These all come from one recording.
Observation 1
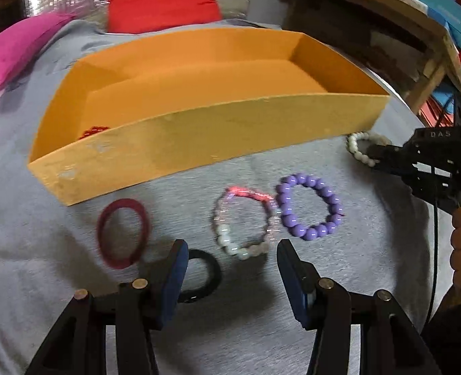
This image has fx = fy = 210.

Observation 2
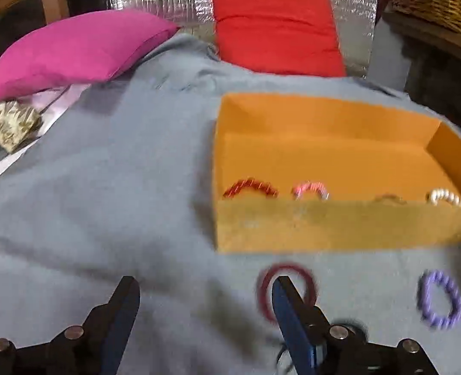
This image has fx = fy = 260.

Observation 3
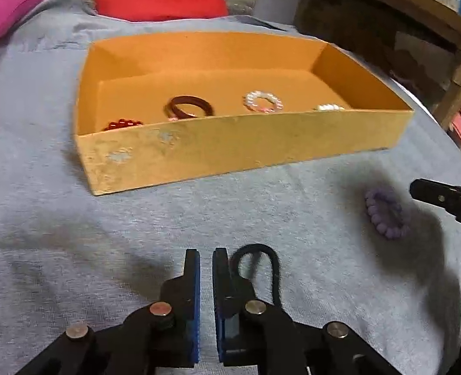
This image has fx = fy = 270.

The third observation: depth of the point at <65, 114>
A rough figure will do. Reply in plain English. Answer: Approximately 26 cm.
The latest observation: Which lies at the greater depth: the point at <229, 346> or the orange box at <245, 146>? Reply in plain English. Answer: the orange box at <245, 146>
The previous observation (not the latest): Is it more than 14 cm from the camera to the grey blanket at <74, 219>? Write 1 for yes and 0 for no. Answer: 1
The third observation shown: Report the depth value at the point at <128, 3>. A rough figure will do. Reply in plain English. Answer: Roughly 56 cm from the viewpoint.
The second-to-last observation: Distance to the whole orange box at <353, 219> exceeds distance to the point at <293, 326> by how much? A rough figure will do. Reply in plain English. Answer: The gap is 10 cm.
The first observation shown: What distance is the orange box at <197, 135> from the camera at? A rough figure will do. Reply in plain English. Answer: Somewhere near 14 cm.
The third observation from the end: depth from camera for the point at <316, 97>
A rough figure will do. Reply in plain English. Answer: It's about 15 cm away.
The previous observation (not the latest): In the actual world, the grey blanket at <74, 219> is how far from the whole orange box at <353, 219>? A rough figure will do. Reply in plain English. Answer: Somewhere around 26 cm.
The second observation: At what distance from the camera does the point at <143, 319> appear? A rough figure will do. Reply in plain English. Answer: Roughly 17 cm from the viewpoint.
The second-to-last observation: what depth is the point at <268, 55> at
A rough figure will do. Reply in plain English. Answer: Looks like 69 cm.
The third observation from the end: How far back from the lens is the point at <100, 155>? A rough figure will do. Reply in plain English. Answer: Approximately 12 cm.
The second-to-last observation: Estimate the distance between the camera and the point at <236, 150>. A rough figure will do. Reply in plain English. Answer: The camera is 33 cm from the point at <236, 150>.
